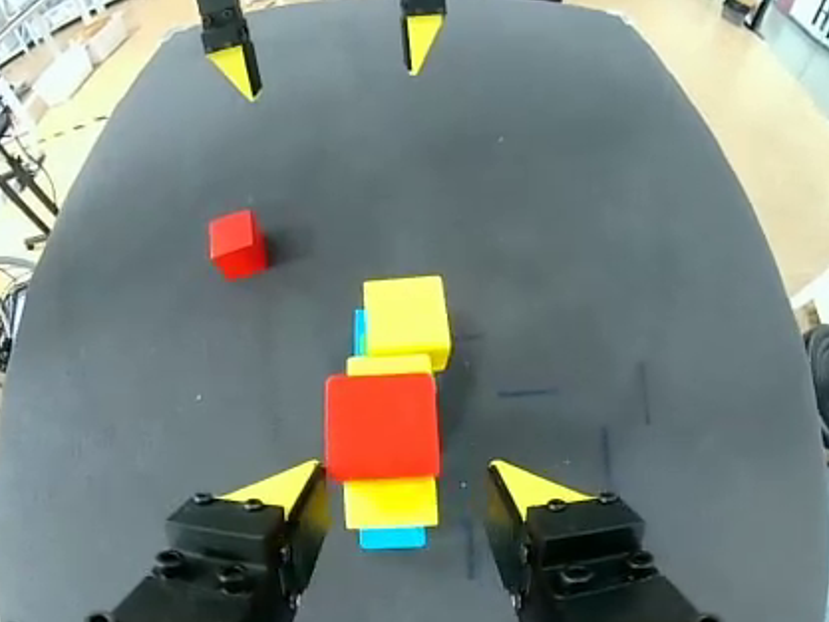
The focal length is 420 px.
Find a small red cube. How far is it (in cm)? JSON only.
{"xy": [378, 418], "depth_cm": 10.7}
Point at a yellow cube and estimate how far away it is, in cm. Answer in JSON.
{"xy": [404, 309], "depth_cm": 15.4}
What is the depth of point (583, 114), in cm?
33.2
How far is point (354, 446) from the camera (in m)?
0.104
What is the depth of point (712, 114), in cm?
154.0
